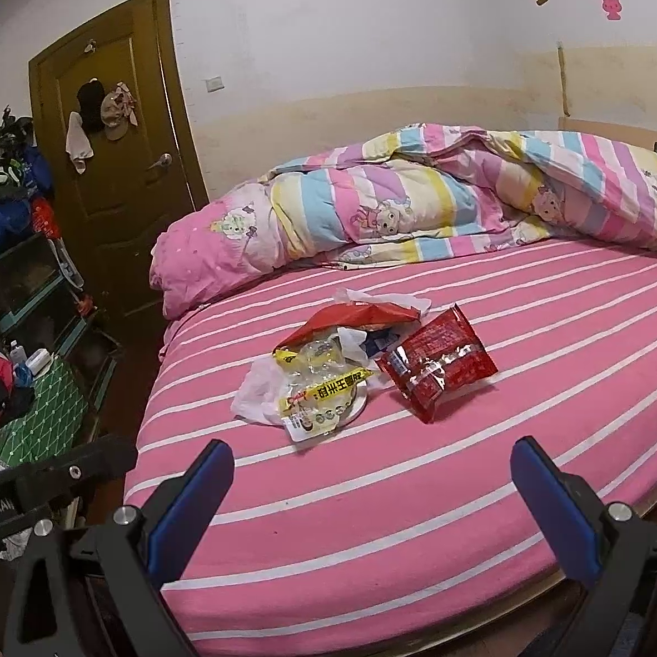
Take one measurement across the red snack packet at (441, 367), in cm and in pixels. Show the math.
Physical size ≈ 8.1 cm
Edge pixels: (415, 331), (457, 388)
Apparent size = √((457 - 415)² + (388 - 331)²) = 71 px
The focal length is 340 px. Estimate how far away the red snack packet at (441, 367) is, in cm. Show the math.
Depth = focal length · physical size / apparent size = 340 · 8.1 / 71 = 38.8 cm
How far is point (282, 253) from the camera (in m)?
0.742
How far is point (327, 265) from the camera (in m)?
0.774
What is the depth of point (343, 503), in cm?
30.7
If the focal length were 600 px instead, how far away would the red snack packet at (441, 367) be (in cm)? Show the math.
Depth = focal length · physical size / apparent size = 600 · 8.1 / 71 = 68.5 cm
